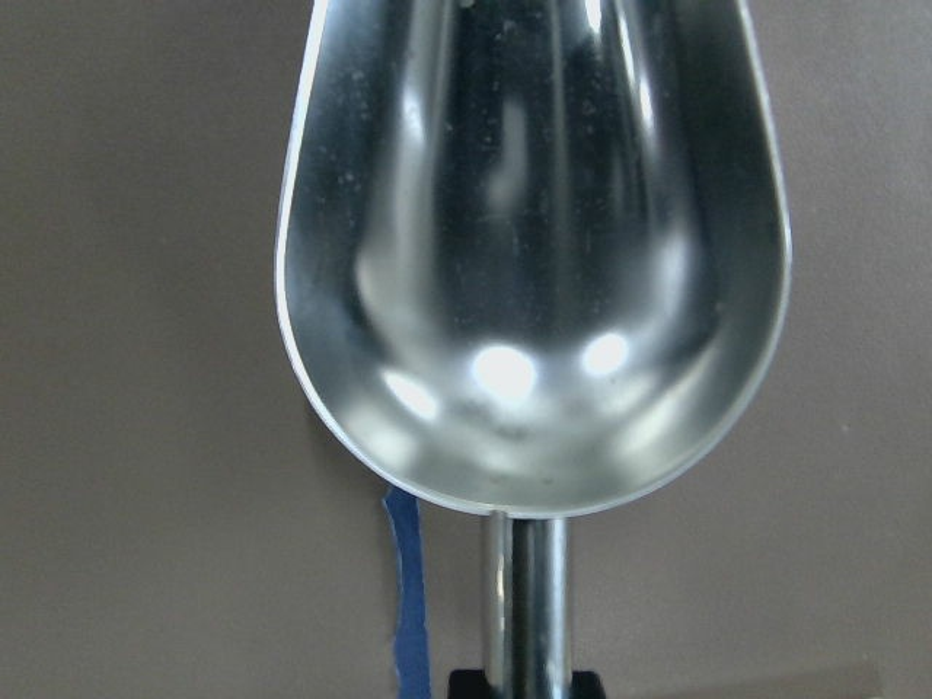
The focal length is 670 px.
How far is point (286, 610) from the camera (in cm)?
19.2
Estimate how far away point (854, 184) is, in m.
0.173
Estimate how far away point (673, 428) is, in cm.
14.2
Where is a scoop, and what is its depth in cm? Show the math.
Position in the image: (532, 254)
Endpoints: (287, 348), (773, 348)
Apparent size = 773 − 287 = 486 px
Actual size ≈ 10.7 cm
Distance from the camera = focal length × actual size ÷ apparent size = 670 × 10.7 ÷ 486 = 14.8 cm
